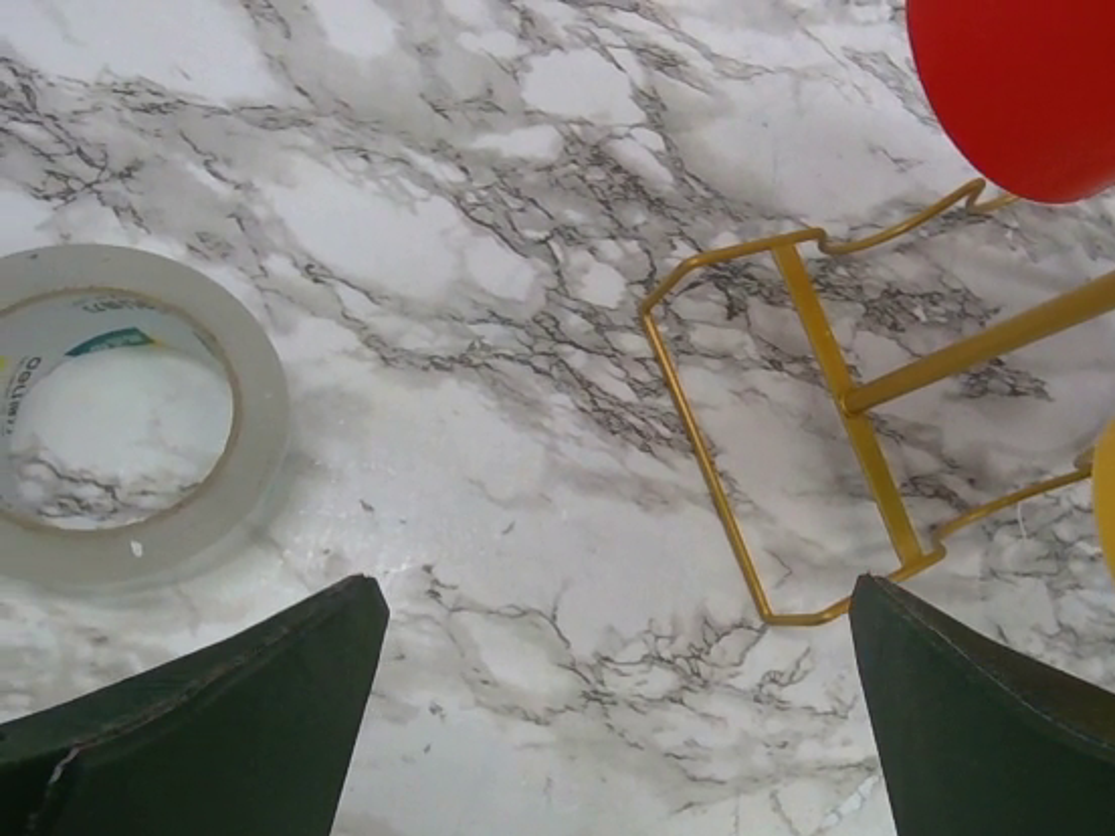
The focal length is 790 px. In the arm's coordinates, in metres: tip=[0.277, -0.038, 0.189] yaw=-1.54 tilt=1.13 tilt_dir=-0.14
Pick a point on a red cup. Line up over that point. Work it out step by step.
Red cup: pixel (1061, 95)
Where the gripper would land: (489, 639)
Gap right in the picture ≈ 0.093 m
Gap up in the picture ≈ 0.111 m
Picture right, in the arm's axes = (cos(yaw), sin(yaw)) = (cos(-1.54), sin(-1.54)) = (0.031, -1.000)
Picture up, in the arm's axes = (-sin(yaw), cos(yaw)) = (1.000, 0.031)
Move = gap right × picture right + gap up × picture up = 0.093 × (0.031, -1.000) + 0.111 × (1.000, 0.031) = (0.114, -0.090) m
Goal = tip + move = (0.277, -0.038) + (0.114, -0.090) = (0.391, -0.128) m
Length of the move = √(0.114² + (-0.090)²) = 0.145 m
Lined up to begin with (within 0.02 m)? 0.145 ≥ 0.02, so no
